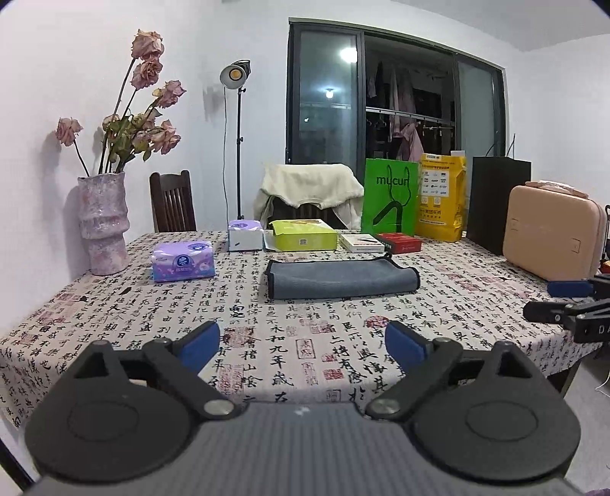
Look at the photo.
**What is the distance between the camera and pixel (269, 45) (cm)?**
Approximately 187.4 centimeters.

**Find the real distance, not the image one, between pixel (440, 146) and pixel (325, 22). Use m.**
Approximately 2.067 meters.

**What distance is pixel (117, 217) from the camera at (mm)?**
Approximately 559 millimeters.

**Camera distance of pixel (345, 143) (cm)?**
Approximately 233.3 centimeters.

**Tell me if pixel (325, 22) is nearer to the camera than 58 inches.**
Nope.

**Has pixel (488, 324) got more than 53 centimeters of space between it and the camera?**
Nope.

